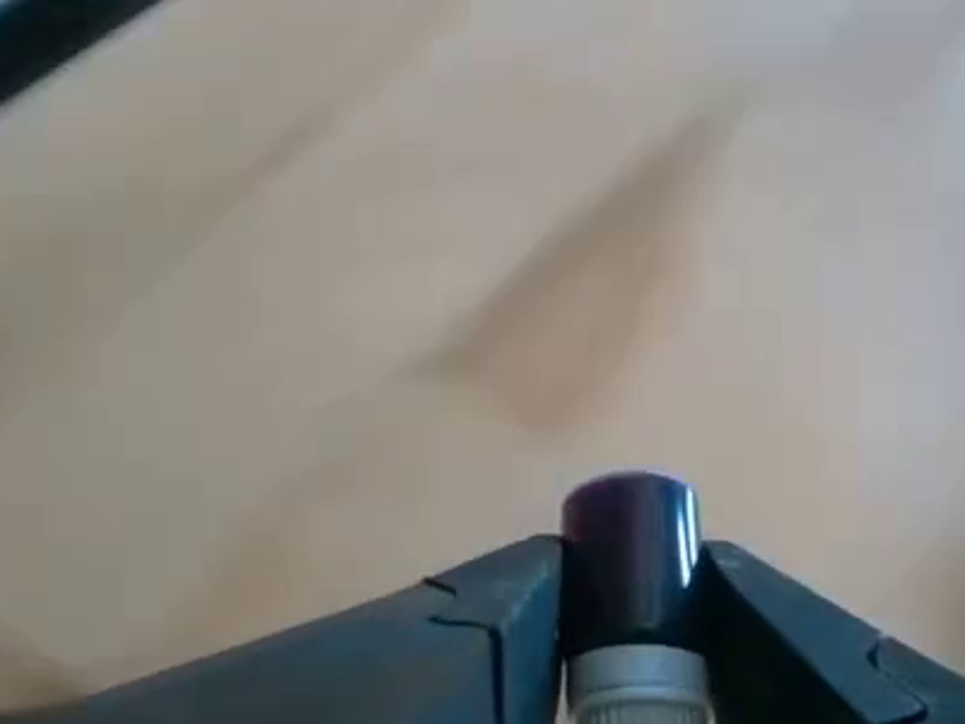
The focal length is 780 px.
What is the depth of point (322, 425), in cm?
13.6
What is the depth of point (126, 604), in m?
0.116
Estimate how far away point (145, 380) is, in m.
0.134
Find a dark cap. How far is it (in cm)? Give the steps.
Position in the image: (628, 551)
Edges: (632, 474), (632, 643)
Size in the image = 643 − 474 = 169 px
Real size ≈ 2.1 cm
Distance from the camera = focal length × real size ÷ size in the image = 780 × 2.1 ÷ 169 = 9.7 cm
